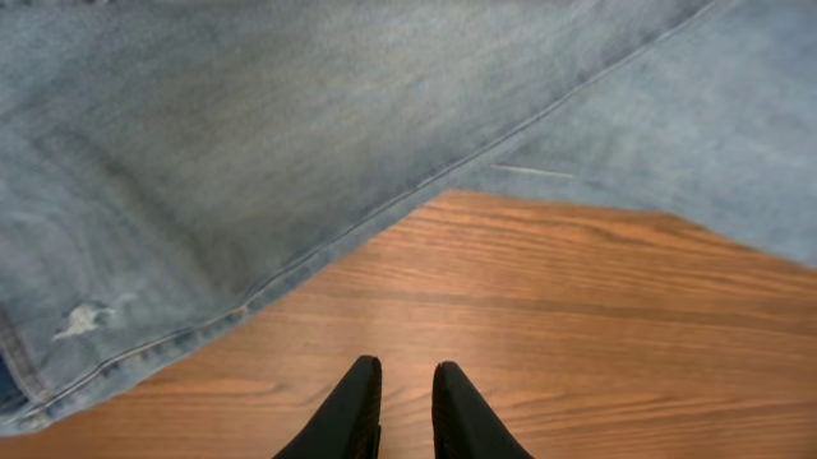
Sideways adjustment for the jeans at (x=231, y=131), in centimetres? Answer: Left by 11.4 cm.
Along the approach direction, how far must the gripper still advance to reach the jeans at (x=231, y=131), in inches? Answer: About 7.7 in.
